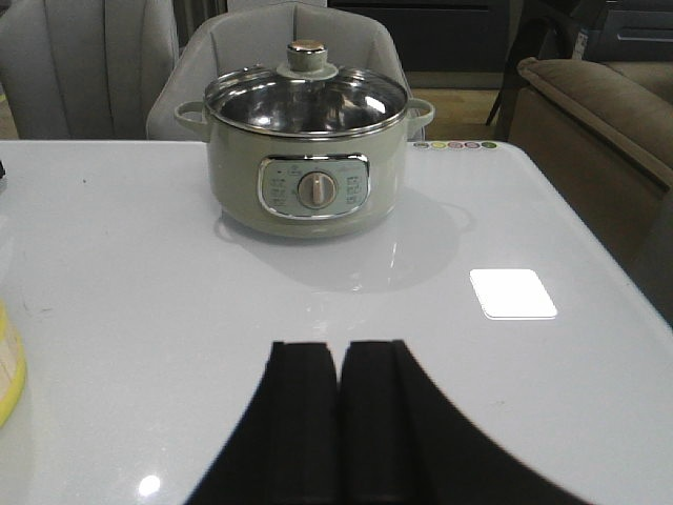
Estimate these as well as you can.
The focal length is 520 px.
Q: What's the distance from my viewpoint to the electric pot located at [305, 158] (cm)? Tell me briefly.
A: The electric pot located at [305, 158] sits about 52.5 centimetres away.
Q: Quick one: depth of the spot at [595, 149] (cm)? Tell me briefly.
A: Roughly 126.4 centimetres.
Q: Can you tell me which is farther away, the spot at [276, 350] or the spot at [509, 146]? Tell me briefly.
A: The spot at [509, 146] is the more distant one.
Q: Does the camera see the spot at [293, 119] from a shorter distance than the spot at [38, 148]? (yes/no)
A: Yes.
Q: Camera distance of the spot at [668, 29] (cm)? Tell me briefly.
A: Looks like 158.9 centimetres.
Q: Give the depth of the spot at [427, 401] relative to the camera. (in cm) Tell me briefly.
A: It's 9.1 centimetres away.
